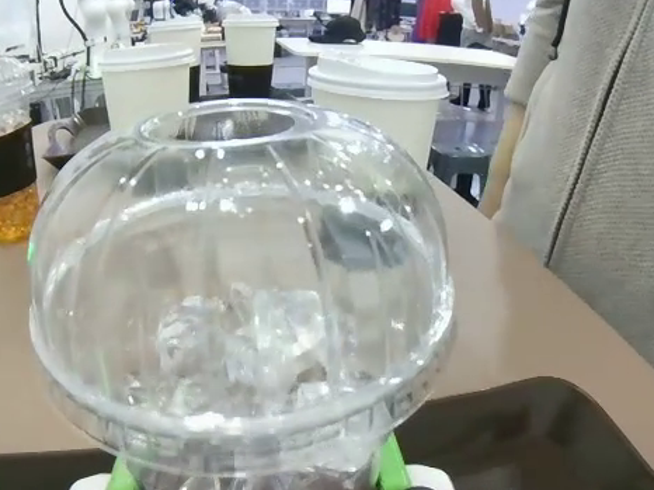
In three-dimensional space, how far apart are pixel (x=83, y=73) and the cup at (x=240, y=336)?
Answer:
2.455 m.
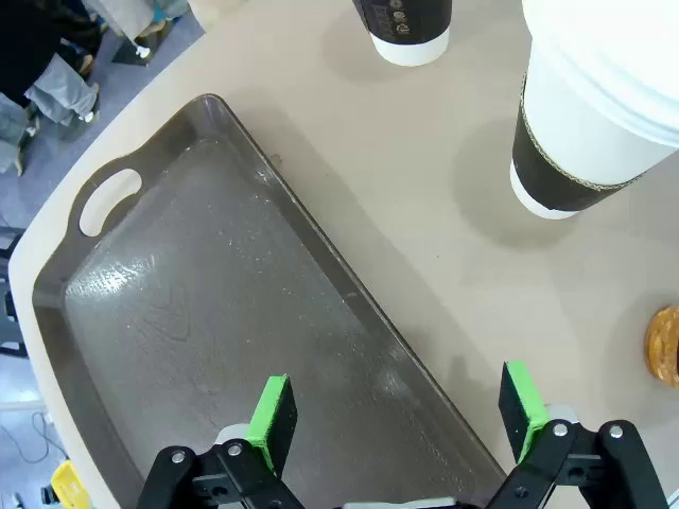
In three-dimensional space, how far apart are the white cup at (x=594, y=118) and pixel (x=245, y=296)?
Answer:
0.241 m.
